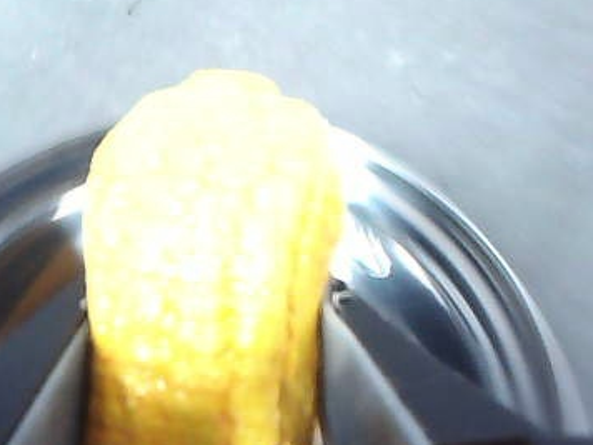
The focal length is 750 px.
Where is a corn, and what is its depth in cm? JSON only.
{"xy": [215, 210], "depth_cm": 10.4}
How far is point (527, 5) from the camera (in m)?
0.448
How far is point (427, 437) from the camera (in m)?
0.082
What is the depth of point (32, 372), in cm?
9.3
